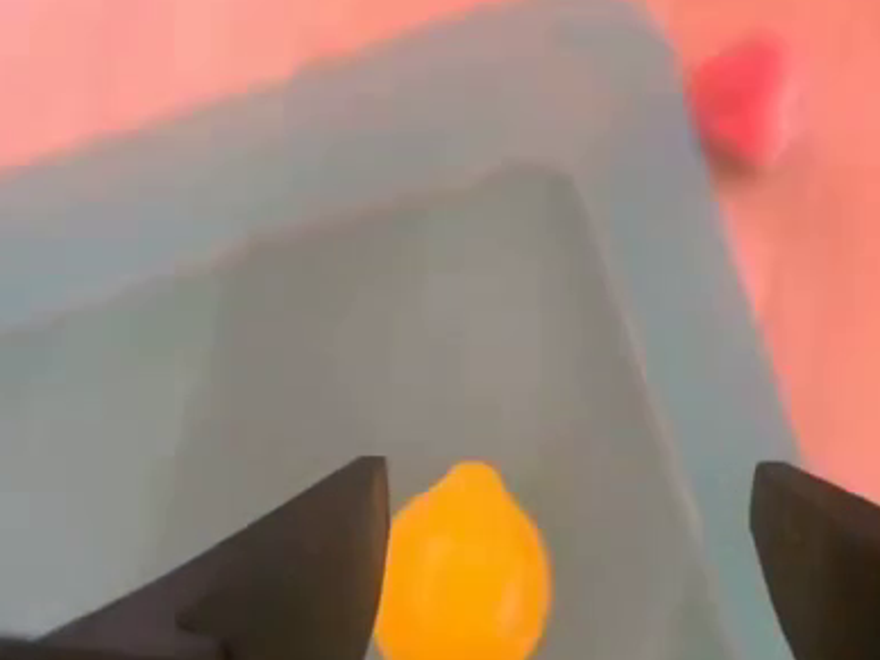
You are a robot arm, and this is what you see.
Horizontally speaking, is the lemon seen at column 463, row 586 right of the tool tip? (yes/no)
No
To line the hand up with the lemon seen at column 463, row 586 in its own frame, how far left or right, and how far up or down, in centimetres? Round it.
left by 2 and down by 4
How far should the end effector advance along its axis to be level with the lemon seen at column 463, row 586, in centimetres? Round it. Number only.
4
